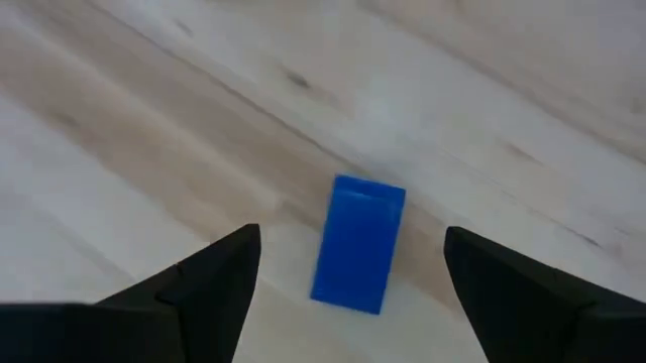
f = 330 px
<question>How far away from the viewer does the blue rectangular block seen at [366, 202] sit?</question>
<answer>16.1 centimetres.</answer>
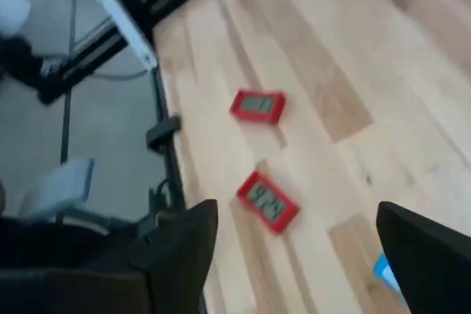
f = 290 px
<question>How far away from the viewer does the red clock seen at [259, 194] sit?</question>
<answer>30.0 centimetres.</answer>
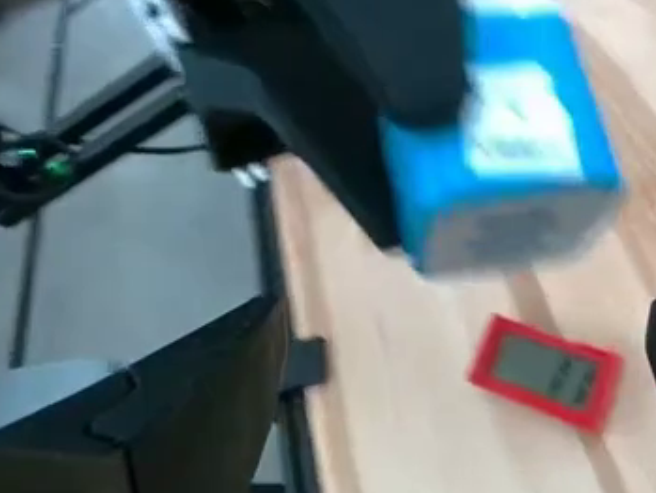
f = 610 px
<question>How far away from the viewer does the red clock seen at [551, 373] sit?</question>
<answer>27.1 centimetres.</answer>
